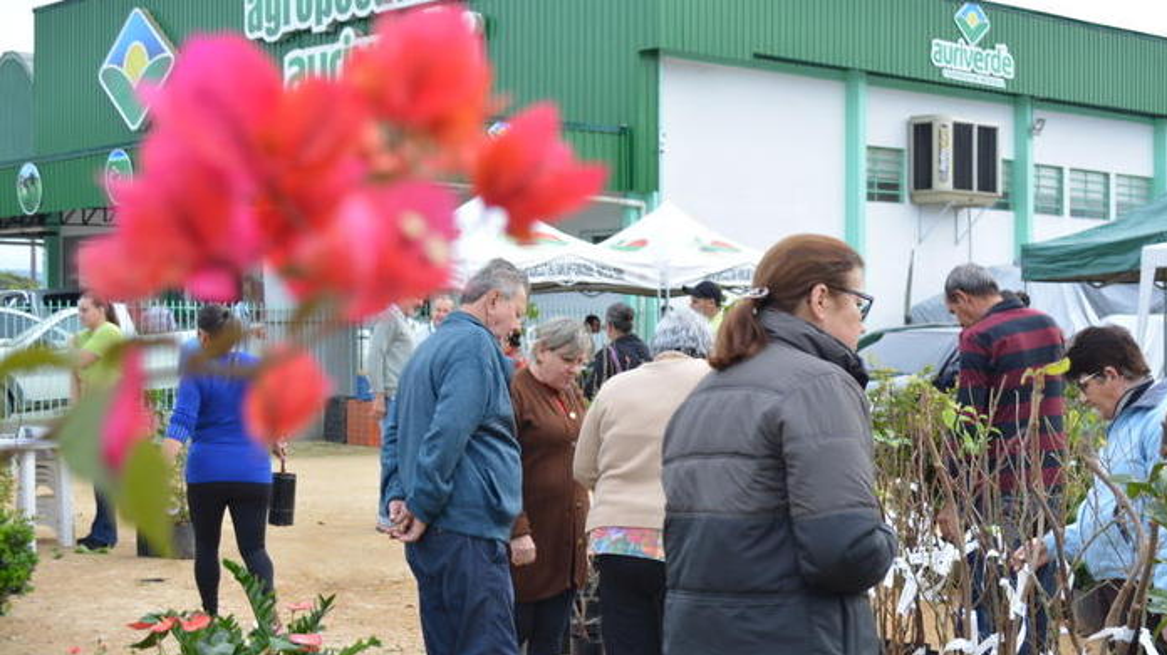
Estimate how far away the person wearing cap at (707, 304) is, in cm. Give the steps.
Opposite edges: (714, 281), (714, 333)
Physical size ≈ 33.1 cm
Size in pixels = 333 - 281 = 52 px
Focal length ≈ 1570 px
Distance from the camera = focal length · physical size / size in pixels = 1570 · 33.1 / 52 = 999.4 cm
